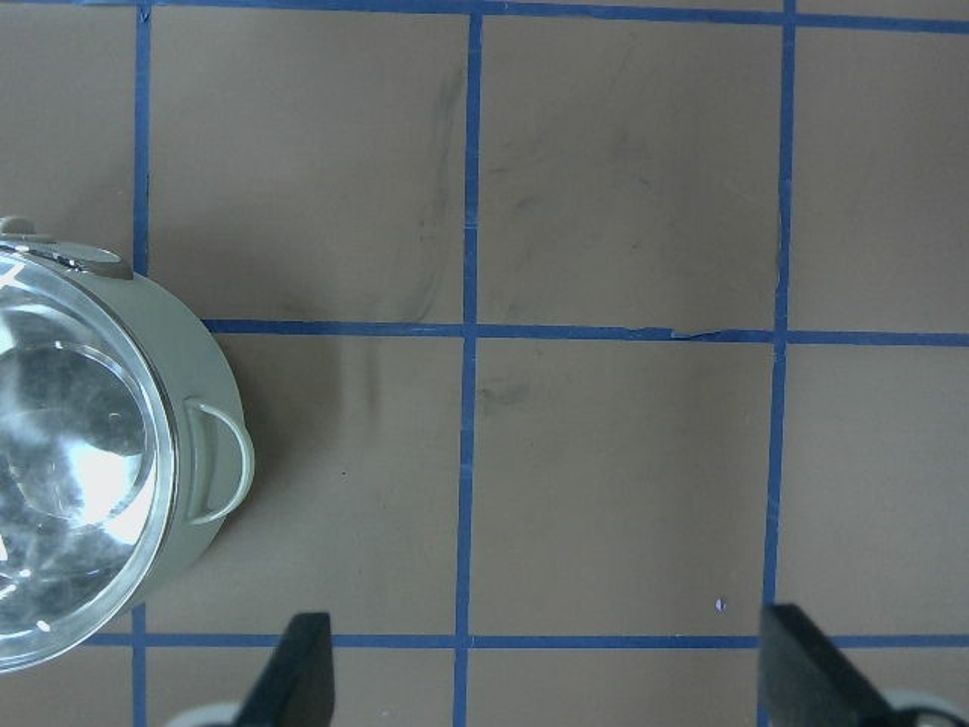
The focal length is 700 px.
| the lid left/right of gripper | left |
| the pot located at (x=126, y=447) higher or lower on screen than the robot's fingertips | higher |
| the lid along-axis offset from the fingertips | 0.306m |
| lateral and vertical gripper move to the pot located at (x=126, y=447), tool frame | 0.257m to the left, 0.027m down |
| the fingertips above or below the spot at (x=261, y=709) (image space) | above |
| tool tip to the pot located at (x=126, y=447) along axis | 0.312m |
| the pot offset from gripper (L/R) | 0.257m to the left |
